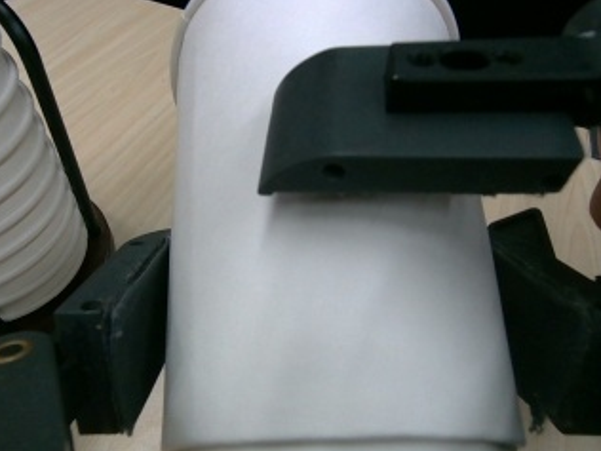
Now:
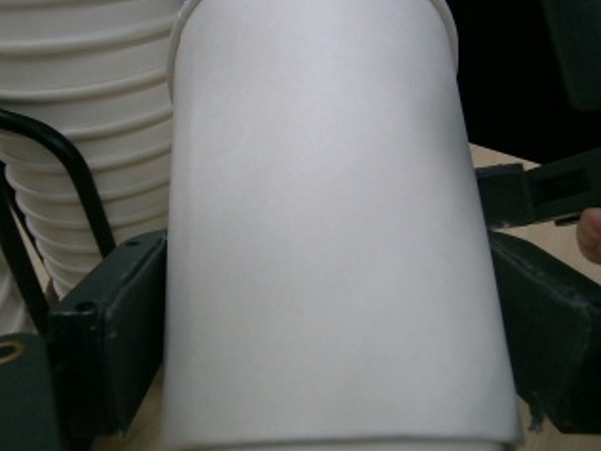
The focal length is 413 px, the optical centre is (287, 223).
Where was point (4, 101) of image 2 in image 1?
out of view
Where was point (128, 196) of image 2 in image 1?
out of view
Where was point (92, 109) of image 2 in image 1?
out of view
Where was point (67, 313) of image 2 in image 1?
on the gripper
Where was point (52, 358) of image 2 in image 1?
on the gripper
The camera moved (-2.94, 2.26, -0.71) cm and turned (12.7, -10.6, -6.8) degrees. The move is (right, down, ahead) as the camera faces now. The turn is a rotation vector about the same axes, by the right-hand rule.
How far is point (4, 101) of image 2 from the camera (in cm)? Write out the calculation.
Same point in image 1: out of view, so can't triangulate
Depth ≈ 13.0 cm
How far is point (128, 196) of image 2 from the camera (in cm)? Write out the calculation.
Same point in image 1: out of view, so can't triangulate
Depth ≈ 15.4 cm
